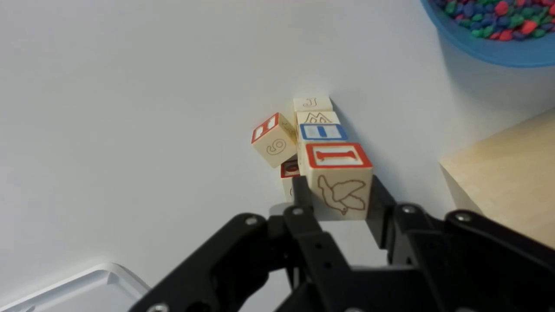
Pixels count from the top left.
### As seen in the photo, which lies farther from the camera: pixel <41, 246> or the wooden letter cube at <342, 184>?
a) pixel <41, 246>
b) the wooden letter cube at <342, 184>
a

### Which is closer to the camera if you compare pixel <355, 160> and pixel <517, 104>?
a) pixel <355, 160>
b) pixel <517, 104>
a

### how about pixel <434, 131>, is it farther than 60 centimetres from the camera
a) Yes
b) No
b

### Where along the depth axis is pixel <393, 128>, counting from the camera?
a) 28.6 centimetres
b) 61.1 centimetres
a

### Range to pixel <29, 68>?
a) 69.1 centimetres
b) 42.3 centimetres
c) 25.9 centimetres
c

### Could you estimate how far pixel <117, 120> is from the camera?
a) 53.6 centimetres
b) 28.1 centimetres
b

